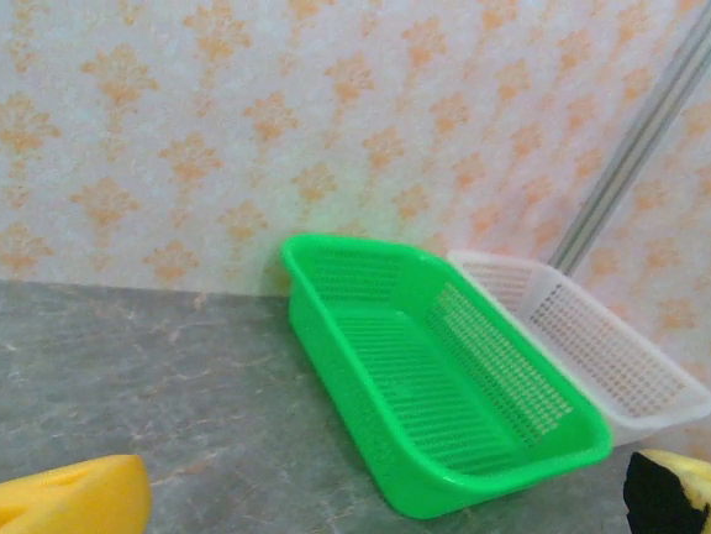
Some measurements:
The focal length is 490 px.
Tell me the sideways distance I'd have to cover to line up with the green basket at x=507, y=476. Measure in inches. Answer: right: 3.8in
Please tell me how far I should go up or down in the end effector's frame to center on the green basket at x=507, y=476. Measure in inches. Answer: down: 8.4in
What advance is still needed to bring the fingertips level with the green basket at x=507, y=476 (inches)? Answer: 8.2in
